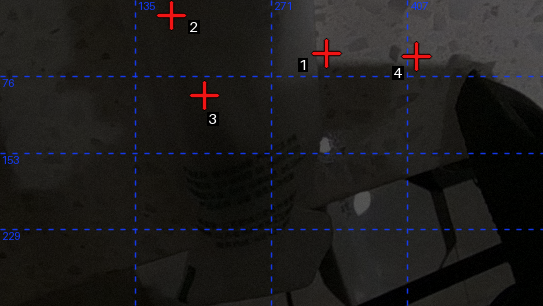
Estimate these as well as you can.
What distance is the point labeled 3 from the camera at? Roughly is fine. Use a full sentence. The z-distance from the camera to the point labeled 3 is 11 centimetres.
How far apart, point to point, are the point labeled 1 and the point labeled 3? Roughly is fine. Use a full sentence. The straight-line distance between the point labeled 1 and the point labeled 3 is 3 centimetres.
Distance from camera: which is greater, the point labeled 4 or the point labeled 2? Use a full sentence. In terms of distance to the camera, between the point labeled 4 and the point labeled 2 the larger belongs to the point labeled 4.
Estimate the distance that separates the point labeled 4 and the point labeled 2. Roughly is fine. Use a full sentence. The actual distance between the point labeled 4 and the point labeled 2 is close to 5 centimetres.
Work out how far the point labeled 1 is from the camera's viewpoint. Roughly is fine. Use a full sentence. The photo places the point labeled 1 at a depth of 13 centimetres.
